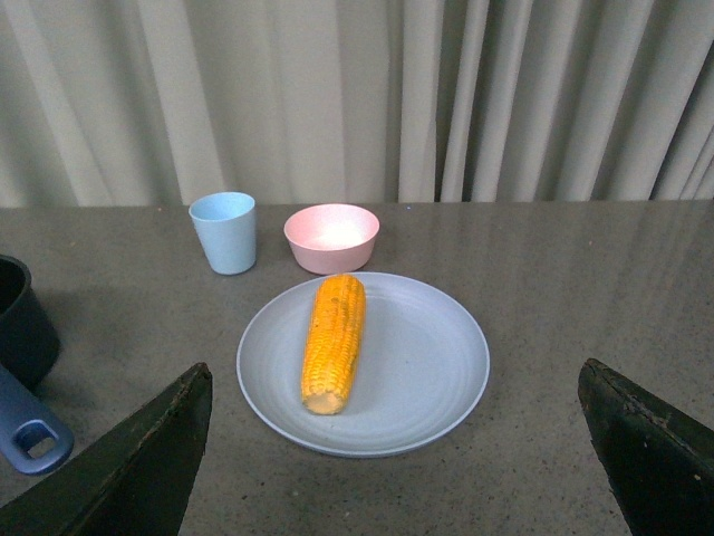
Give three numbers, x, y, z, in centimeters: the position of the corn relative to the camera, with axes x right, y up, z backward. -> (-2.1, -6.0, -37.8)
With x right, y up, z backward as the camera axes, give the position of the cup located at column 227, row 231 relative to the gripper's fingertips in centimeters. -> (-15.7, 7.0, -40.8)
